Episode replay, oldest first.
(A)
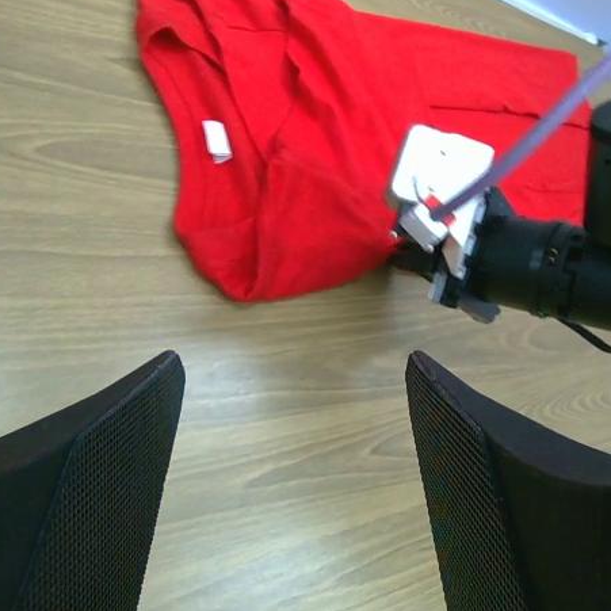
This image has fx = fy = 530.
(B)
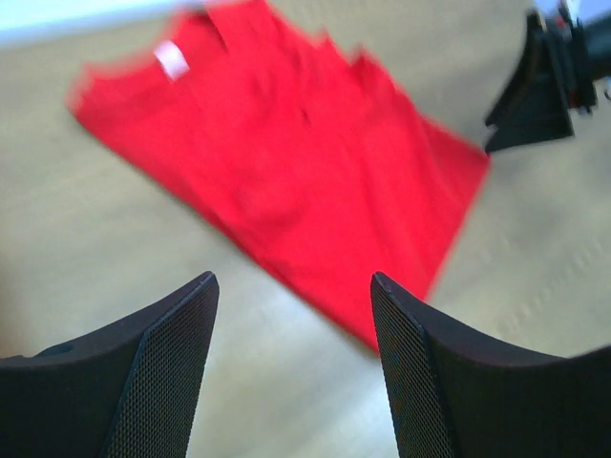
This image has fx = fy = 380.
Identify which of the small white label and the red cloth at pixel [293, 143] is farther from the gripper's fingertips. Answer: the small white label
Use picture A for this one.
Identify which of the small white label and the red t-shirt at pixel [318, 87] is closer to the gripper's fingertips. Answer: the small white label
